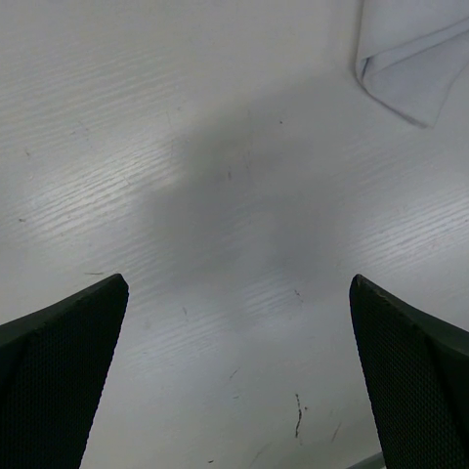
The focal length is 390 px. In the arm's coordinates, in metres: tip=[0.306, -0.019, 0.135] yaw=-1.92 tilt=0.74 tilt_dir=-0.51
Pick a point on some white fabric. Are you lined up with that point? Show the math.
White fabric: at (417, 44)
Spot straight below the gripper: (217, 235)
Gap right in the image ≈ 0.133 m
Gap up in the image ≈ 0.131 m
Image right, in the arm's axes = (cos(yaw), sin(yaw)) = (cos(-1.92), sin(-1.92)) = (-0.342, -0.940)
Image up, in the arm's axes = (-sin(yaw), cos(yaw)) = (0.940, -0.342)
Move = gap right × image right + gap up × image up = 0.133 × (-0.342, -0.940) + 0.131 × (0.940, -0.342) = (0.078, -0.170) m
Target = tip + move = (0.306, -0.019) + (0.078, -0.170) = (0.384, -0.189) m
Distance to move = √(0.078² + (-0.170)²) = 0.187 m
Lined up (within 0.02 m)? 0.187 ≥ 0.02, so no
